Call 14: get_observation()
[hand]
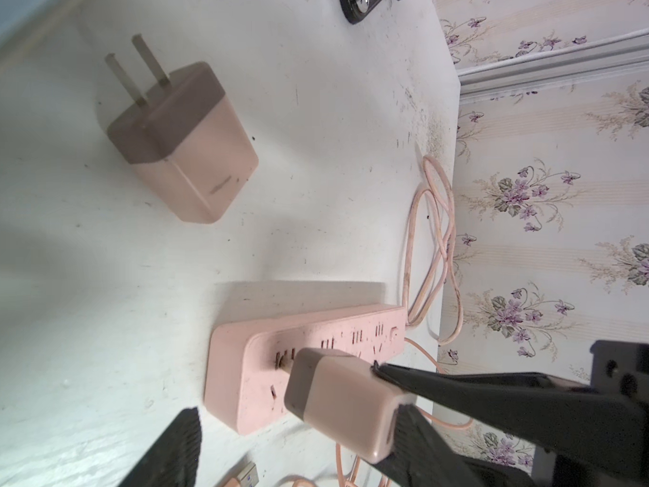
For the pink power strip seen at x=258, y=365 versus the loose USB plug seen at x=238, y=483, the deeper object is the loose USB plug.
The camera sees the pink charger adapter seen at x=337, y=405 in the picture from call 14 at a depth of 12.7cm.
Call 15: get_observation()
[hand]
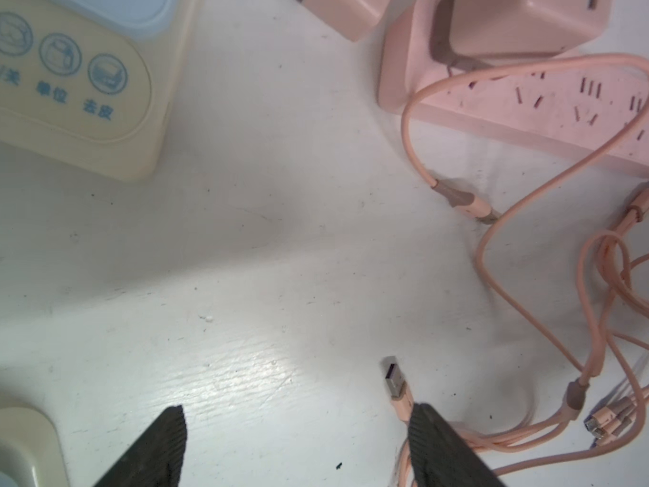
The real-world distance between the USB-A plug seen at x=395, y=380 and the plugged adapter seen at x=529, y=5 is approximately 16.8cm.
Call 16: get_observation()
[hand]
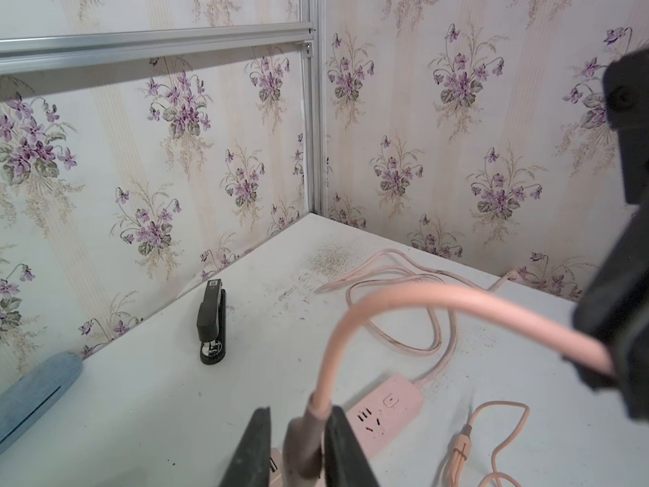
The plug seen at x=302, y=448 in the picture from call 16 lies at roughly 9.1cm from the camera.
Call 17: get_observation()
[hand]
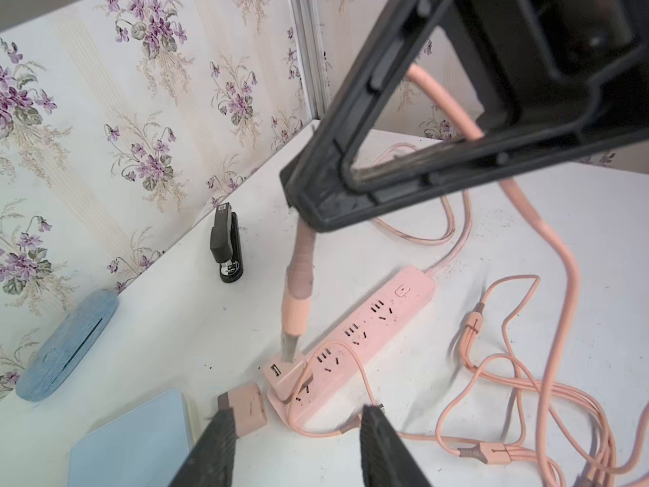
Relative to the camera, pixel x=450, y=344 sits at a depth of 37.6cm.
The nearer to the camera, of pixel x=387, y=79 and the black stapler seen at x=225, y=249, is pixel x=387, y=79.
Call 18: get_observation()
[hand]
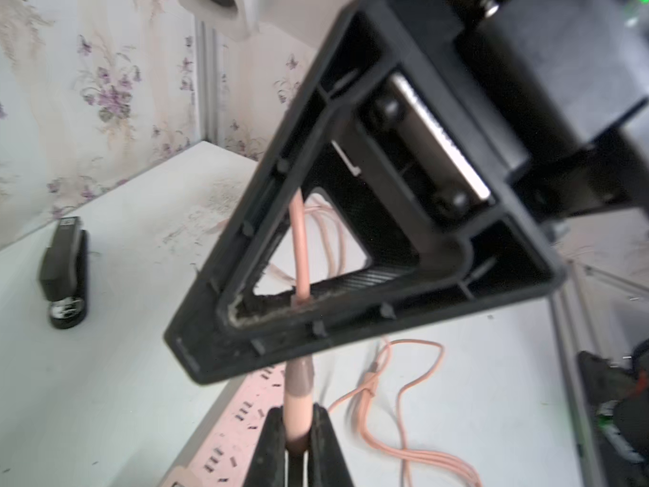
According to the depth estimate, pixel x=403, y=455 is 31.4cm from the camera.
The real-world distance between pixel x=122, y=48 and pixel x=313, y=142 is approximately 60.1cm.
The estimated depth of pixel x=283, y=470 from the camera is 7.0cm.
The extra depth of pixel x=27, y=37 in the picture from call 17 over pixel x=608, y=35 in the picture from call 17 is 29.7cm.
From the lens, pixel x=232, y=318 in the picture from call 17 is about 44.0cm away.
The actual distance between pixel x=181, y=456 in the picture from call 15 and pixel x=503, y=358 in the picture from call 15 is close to 21.2cm.
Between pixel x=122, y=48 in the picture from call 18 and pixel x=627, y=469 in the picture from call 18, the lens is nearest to pixel x=627, y=469 in the picture from call 18.
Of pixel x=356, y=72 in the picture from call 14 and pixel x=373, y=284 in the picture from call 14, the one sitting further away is pixel x=373, y=284 in the picture from call 14.
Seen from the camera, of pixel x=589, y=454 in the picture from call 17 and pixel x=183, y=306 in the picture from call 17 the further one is pixel x=183, y=306 in the picture from call 17.
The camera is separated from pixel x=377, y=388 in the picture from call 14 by 12.4cm.
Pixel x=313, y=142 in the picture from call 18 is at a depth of 6.7cm.
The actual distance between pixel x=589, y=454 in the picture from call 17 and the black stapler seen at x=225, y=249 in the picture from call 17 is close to 43.6cm.
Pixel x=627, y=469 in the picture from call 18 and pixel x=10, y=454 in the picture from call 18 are 58.1cm apart.
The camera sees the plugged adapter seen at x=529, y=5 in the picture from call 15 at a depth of 10.7cm.
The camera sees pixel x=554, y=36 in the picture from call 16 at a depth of 50.8cm.
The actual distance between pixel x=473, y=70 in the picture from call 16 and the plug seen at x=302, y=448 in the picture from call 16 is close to 65.2cm.
